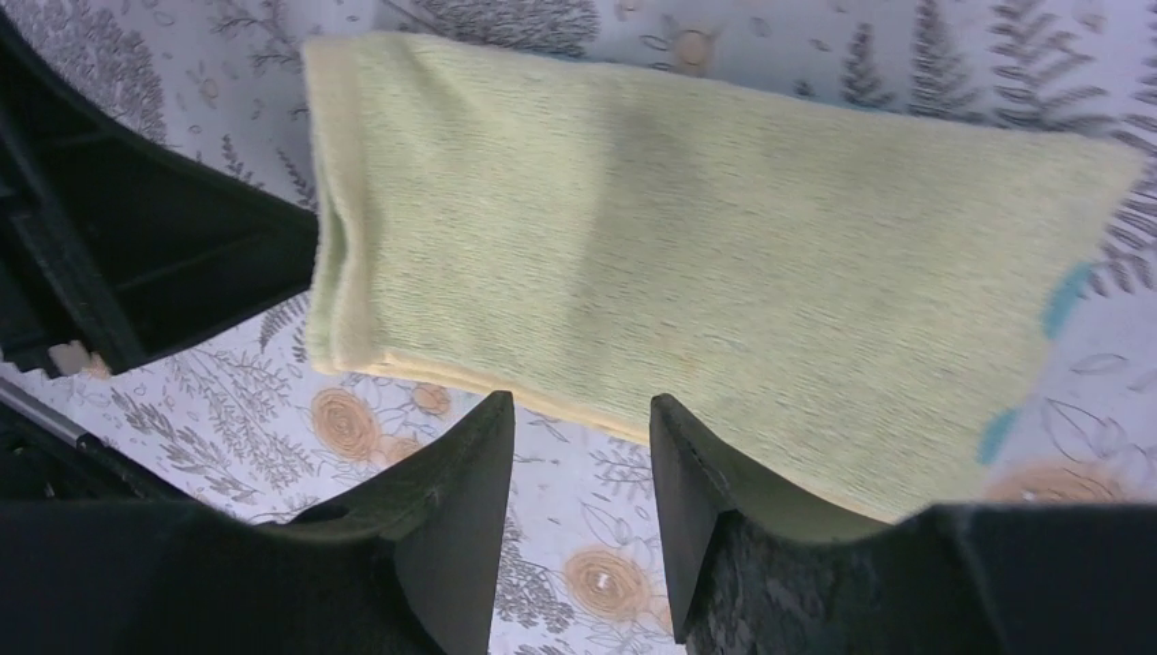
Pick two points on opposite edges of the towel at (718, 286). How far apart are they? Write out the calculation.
Real size ≈ 22.8 cm
Edges: (321, 225), (1046, 338)
Size in the image = √((1046 - 321)² + (338 - 225)²) = 734 px
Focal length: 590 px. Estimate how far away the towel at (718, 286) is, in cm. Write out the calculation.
Distance = focal length × real size / size in the image = 590 × 22.8 / 734 = 18.3 cm
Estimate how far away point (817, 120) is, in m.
0.17
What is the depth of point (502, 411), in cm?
12.9
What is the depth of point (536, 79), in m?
0.18
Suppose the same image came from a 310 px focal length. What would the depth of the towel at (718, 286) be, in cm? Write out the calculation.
Distance = focal length × real size / size in the image = 310 × 22.8 / 734 = 9.6 cm
